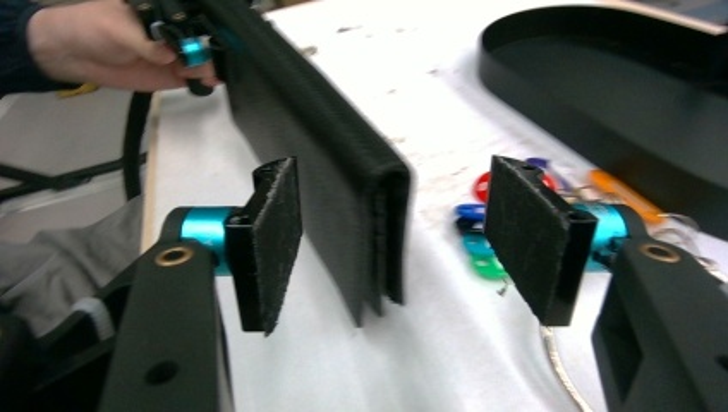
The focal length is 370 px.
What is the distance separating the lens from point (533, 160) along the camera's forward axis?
24.3 cm

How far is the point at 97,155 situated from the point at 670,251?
5.570 ft

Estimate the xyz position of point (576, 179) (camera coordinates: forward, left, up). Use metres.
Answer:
(0.231, -0.132, 0.016)

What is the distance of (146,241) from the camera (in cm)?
23.9

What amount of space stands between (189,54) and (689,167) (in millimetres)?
316

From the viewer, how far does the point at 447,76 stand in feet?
1.140

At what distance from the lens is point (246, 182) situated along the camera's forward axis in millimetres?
268

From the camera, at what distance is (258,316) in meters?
0.078

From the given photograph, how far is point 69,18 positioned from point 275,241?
1.074 feet

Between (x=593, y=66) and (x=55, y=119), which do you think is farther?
(x=55, y=119)

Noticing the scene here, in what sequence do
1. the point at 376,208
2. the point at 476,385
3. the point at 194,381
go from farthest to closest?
1. the point at 476,385
2. the point at 376,208
3. the point at 194,381

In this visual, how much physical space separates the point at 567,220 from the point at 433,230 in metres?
0.141

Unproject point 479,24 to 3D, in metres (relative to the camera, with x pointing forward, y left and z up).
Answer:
(0.429, -0.134, 0.209)

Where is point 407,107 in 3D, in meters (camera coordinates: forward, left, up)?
(0.316, -0.037, 0.083)

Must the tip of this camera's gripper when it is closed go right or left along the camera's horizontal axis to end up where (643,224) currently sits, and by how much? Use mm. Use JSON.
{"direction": "right", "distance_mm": 54}

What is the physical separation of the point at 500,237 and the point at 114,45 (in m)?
0.327

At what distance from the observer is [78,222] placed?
115.4 centimetres

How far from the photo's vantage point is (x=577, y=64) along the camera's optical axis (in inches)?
13.03

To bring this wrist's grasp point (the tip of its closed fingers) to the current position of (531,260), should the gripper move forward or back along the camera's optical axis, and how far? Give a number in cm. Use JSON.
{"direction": "back", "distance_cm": 2.3}

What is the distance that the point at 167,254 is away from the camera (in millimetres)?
71

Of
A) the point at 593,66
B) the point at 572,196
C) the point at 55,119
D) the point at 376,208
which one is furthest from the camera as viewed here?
the point at 55,119

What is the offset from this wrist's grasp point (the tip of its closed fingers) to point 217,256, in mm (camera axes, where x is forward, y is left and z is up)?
(-34, 39, -4)

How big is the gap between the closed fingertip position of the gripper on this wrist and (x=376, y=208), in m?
0.018

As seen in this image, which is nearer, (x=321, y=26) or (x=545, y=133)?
(x=545, y=133)

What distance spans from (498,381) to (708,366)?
11.5cm

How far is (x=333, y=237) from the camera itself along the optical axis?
0.165 metres

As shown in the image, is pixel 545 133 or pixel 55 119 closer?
pixel 545 133
